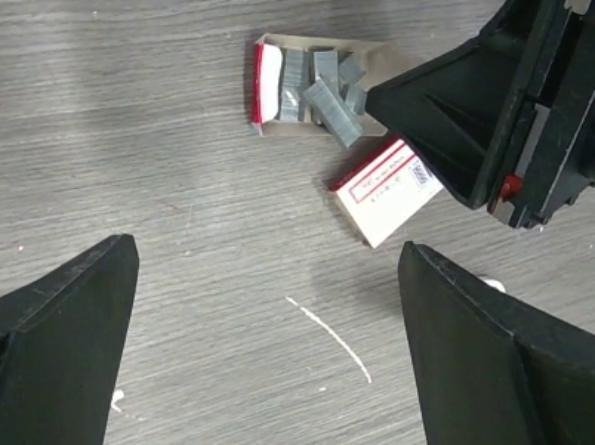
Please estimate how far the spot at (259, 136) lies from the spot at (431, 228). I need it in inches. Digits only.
4.6
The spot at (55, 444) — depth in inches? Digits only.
3.8
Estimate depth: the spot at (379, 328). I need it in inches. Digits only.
13.1
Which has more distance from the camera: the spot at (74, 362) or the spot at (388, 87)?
spot at (388, 87)
